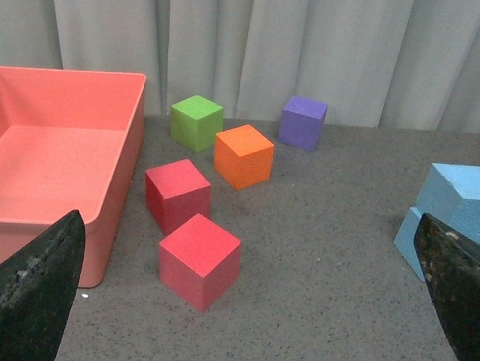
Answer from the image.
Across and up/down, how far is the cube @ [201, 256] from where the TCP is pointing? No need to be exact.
left 18 mm, down 207 mm
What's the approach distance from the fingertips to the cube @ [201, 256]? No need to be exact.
approx. 199 mm
